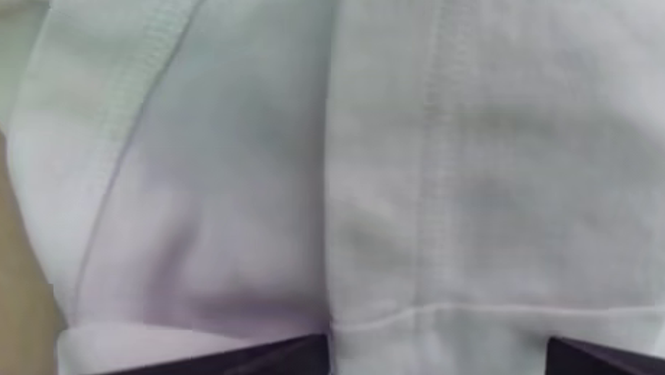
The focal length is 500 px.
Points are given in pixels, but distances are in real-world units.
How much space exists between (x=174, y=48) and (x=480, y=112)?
0.063 m

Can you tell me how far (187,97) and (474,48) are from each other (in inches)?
2.34

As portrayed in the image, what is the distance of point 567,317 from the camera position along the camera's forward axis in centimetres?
10.4

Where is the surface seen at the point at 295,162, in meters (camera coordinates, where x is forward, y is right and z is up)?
(0.108, -0.008, 0.005)

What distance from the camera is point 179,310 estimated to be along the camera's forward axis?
118mm

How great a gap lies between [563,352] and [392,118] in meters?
0.060

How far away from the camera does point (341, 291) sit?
4.08 inches

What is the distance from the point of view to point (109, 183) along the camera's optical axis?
0.348 ft

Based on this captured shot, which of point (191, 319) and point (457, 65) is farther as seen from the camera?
point (191, 319)

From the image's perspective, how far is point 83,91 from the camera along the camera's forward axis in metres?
0.101

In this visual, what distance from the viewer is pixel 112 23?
9.5cm

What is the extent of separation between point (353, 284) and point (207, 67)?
5.4 cm

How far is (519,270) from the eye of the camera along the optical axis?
103 millimetres

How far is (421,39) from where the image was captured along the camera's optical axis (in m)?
0.089

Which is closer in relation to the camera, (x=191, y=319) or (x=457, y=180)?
(x=457, y=180)

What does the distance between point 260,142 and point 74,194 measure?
4.6 cm

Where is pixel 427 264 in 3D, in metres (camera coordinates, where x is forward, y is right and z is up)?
(0.102, 0.020, -0.016)

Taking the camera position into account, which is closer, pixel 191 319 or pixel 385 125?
pixel 385 125

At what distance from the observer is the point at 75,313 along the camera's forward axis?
4.32 inches

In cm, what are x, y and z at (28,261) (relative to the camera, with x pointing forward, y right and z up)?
(11.7, -8.5, -1.8)

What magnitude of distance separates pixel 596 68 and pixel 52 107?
120 millimetres
